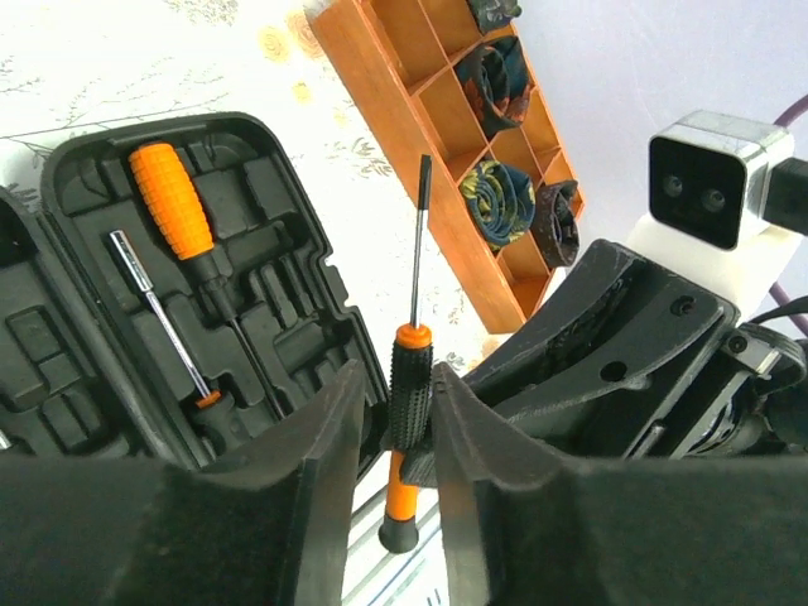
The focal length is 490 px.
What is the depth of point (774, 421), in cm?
21.0
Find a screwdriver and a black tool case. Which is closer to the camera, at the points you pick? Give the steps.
Screwdriver: pixel (410, 375), depth ≈ 14.5 cm
Black tool case: pixel (96, 384), depth ≈ 23.5 cm
Comparison: 14.5 < 23.5
Closer to the camera: screwdriver
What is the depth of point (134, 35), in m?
0.288
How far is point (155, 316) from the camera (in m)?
0.256
